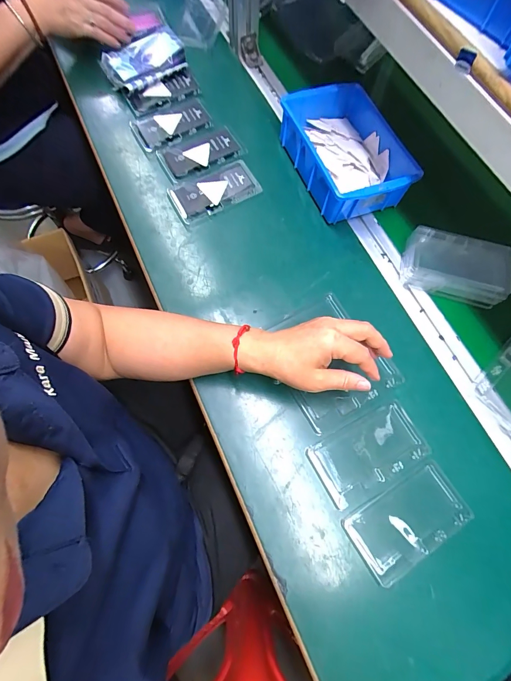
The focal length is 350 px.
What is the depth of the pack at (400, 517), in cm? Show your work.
Endpoints: (361, 557), (456, 491)
Actual size ~ 12.6 cm
Apparent size = sqrt((456 - 361)**2 + (557 - 491)**2) = 116 px
Distance = focal length * actual size / apparent size = 350 * 12.6 / 116 = 38.0 cm
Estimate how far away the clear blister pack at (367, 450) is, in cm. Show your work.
Endpoints: (322, 483), (416, 429)
Actual size ~ 12.6 cm
Apparent size = sqrt((416 - 322)**2 + (483 - 429)**2) = 108 px
Distance = focal length * actual size / apparent size = 350 * 12.6 / 108 = 40.8 cm
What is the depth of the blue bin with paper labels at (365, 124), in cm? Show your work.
Endpoints: (311, 88), (381, 210)
Actual size ~ 20.8 cm
Apparent size = sqrt((381 - 311)**2 + (210 - 88)**2) = 141 px
Distance = focal length * actual size / apparent size = 350 * 20.8 / 141 = 51.6 cm
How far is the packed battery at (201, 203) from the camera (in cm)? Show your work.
Endpoints: (174, 208), (253, 174)
Actual size ~ 12.7 cm
Apparent size = sqrt((253 - 174)**2 + (208 - 174)**2) = 86 px
Distance = focal length * actual size / apparent size = 350 * 12.7 / 86 = 51.7 cm
